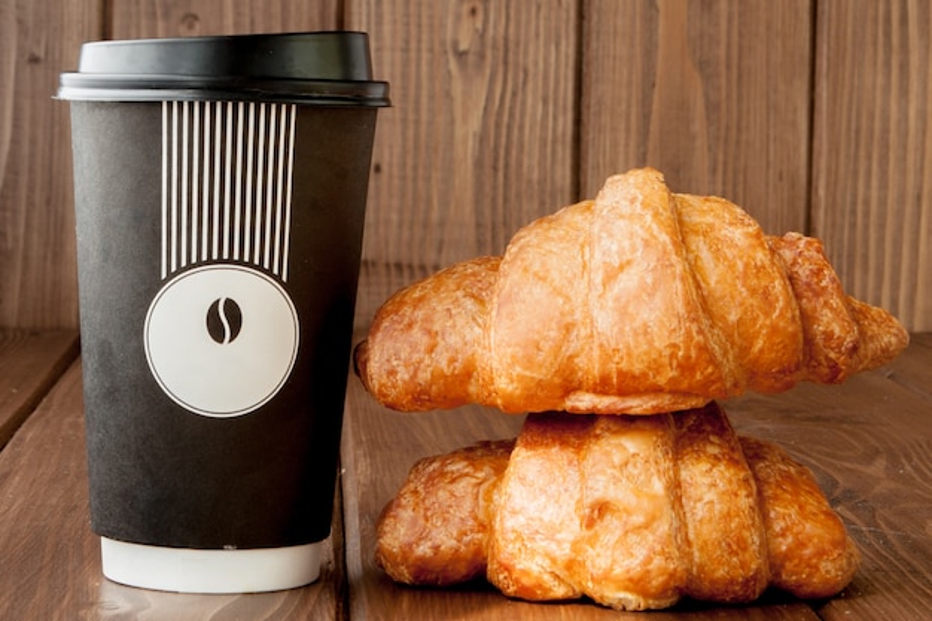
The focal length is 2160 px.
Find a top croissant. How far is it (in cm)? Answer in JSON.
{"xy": [623, 311], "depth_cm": 57.2}
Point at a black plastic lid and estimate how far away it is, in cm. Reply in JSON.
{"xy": [228, 70], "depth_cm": 57.5}
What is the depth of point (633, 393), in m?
0.577
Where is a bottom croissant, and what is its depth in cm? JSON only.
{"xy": [617, 516], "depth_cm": 57.9}
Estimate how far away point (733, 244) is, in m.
0.588
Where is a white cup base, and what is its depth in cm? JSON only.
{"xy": [210, 568], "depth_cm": 60.1}
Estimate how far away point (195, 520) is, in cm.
59.7
